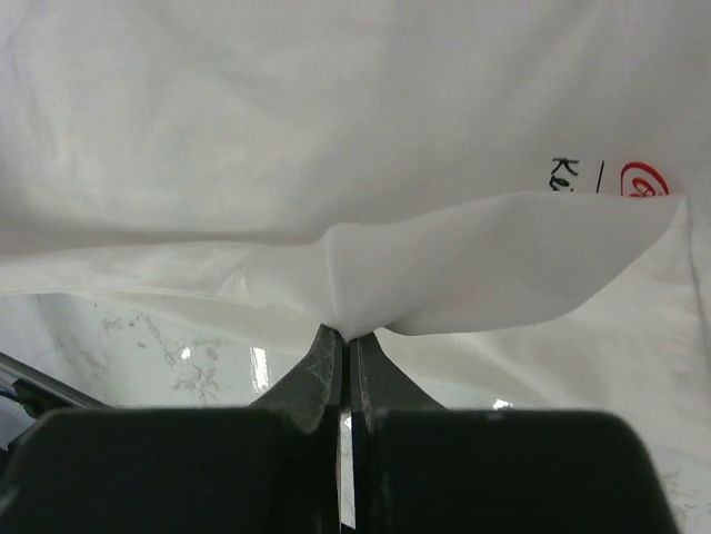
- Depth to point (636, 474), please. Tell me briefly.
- About 3.1 cm from the camera.
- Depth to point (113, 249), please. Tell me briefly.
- About 34.7 cm from the camera.
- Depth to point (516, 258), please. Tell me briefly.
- About 17.0 cm from the camera.
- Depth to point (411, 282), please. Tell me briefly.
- About 15.1 cm from the camera.
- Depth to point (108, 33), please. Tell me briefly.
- About 26.0 cm from the camera.
